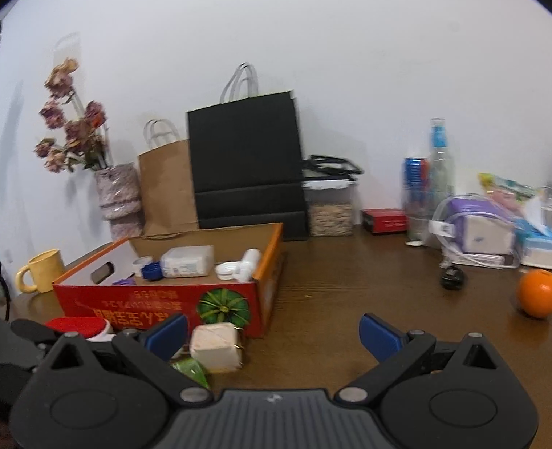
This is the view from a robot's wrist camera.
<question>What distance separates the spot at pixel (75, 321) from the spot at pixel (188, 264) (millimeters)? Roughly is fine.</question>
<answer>214</answer>
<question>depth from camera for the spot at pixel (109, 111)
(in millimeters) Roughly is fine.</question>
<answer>713</answer>
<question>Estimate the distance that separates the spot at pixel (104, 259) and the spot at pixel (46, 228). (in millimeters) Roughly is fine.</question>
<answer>888</answer>
